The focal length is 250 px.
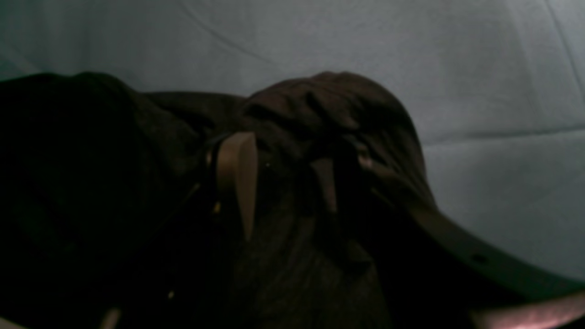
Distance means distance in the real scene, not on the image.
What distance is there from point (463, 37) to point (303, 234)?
0.243 meters

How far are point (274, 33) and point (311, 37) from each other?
33mm

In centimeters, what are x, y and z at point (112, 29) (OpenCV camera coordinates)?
(-15.6, -11.7, 21.4)

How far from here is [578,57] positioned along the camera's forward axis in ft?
0.805

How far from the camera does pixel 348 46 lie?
227 millimetres

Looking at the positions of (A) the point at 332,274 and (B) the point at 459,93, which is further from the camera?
(B) the point at 459,93

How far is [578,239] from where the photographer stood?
0.204 metres

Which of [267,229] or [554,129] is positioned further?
[554,129]

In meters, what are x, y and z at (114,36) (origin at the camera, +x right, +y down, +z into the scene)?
(-0.153, -0.110, 0.213)

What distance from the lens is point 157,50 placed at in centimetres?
21.2

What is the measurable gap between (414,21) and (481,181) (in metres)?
0.161

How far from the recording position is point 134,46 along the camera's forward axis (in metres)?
0.212

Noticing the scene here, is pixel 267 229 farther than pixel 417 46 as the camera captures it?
No

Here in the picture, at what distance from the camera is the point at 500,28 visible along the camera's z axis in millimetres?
246

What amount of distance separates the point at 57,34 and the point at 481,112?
37.9 centimetres

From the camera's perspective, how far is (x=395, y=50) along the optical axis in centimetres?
23.0

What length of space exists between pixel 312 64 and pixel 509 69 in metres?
0.190

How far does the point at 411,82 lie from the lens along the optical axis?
22.4 cm

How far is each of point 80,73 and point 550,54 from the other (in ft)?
1.385

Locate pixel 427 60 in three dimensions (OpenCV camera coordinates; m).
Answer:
(0.124, -0.096, 0.231)

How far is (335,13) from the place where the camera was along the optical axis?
235 millimetres
